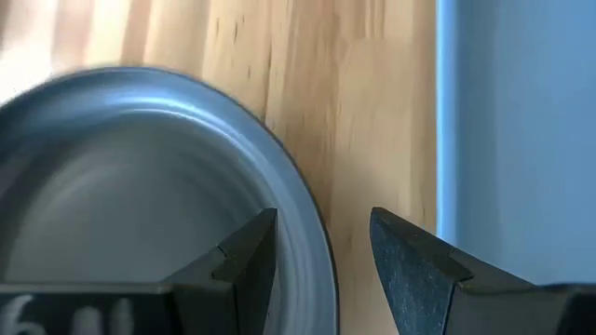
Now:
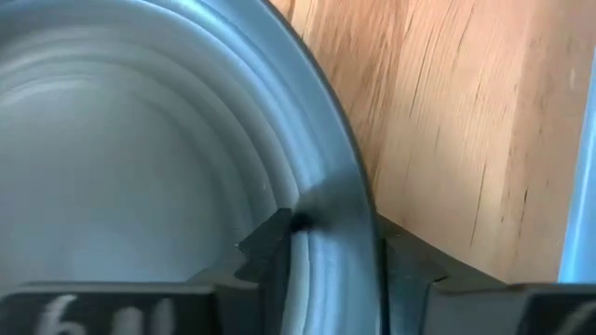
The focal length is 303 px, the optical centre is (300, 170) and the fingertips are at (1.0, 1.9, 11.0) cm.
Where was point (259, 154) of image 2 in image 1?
[251, 194]
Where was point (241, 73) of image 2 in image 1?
[235, 146]
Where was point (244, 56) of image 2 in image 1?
[235, 136]
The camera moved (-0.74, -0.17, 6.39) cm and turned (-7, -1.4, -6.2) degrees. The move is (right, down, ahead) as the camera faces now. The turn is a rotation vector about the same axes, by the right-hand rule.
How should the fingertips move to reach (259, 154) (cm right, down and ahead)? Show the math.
In image 1: (251, 194)
Lens distortion: small
With the camera's turn undone = (251, 194) rotated by (7, 1.4, 6.2) degrees = (258, 152)
Disparity in y = 152 - 154 = -2 px, too small to triangulate
Depth by eye ≈ 10.6 cm
Right of the camera = (x - centre x) × depth / focal length = (259 - 300) × 10.6 / 303 = -1.4 cm
Down from the camera = (y - centre y) × depth / focal length = (154 - 170) × 10.6 / 303 = -0.6 cm
From the fingertips = (right, down, depth) - fingertips = (-1.4, -0.6, 10.6) - (1.0, 1.9, 11.0) = (-2.4, -2.5, -0.4) cm
Would the fingertips close on that exact spot? no
